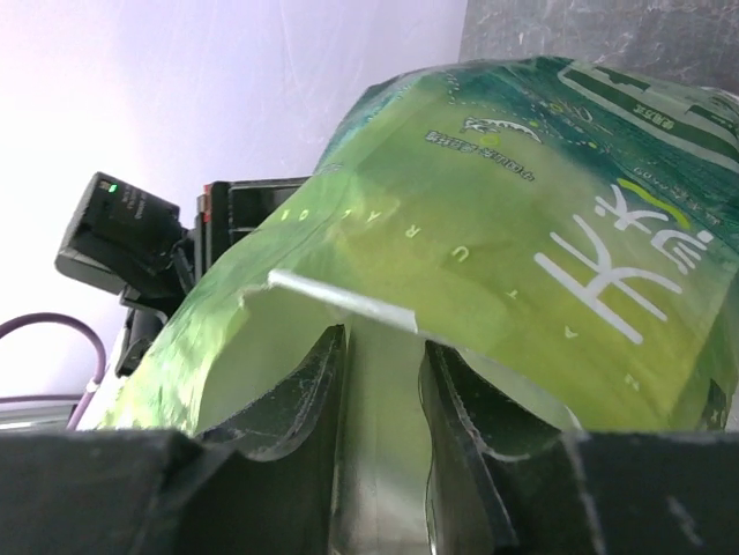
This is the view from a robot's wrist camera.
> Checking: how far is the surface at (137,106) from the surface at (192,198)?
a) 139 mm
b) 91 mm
a
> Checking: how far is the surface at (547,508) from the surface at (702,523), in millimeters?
13 mm.
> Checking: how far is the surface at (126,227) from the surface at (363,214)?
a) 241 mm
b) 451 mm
a
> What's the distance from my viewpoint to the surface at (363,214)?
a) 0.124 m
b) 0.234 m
a
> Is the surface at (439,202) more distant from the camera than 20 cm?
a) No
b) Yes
a
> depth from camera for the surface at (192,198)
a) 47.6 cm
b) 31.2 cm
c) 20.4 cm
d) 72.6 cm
d
